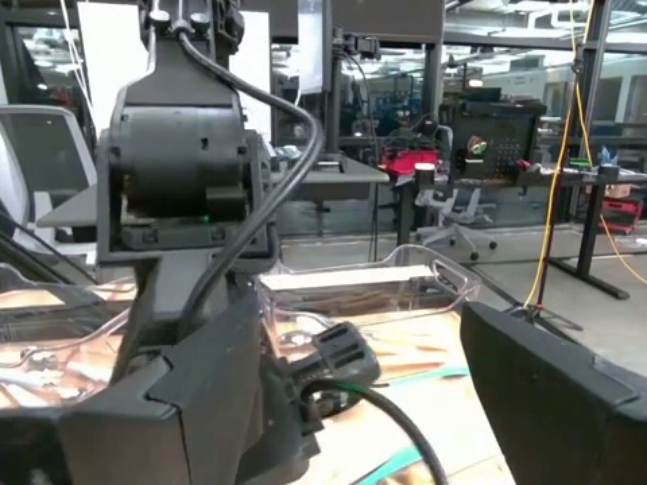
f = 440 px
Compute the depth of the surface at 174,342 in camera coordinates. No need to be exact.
17 centimetres
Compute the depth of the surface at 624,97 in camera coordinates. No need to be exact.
410 centimetres
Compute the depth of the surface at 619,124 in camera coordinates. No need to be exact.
417 centimetres
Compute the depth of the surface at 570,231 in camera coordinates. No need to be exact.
378 centimetres
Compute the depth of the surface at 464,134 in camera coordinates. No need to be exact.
220 centimetres
